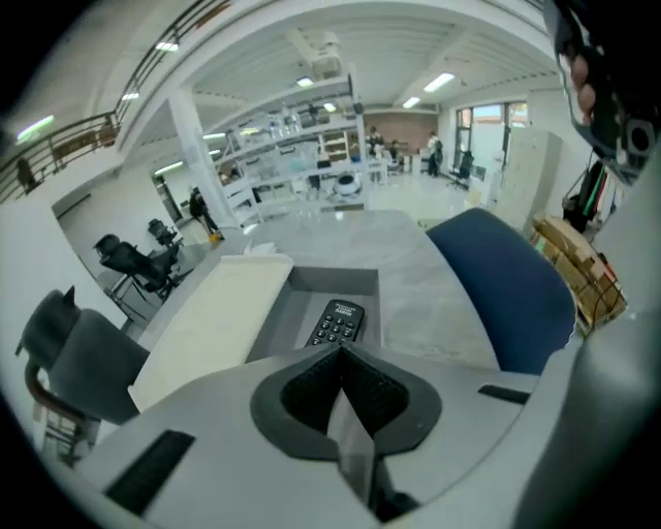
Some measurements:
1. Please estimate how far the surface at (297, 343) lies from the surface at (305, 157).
It comes to 1.82m.
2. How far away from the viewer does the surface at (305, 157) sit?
Roughly 1.48m.
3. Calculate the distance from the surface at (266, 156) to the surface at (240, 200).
It comes to 0.57m.
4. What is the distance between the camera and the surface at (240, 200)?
Roughly 1.44m from the viewpoint.
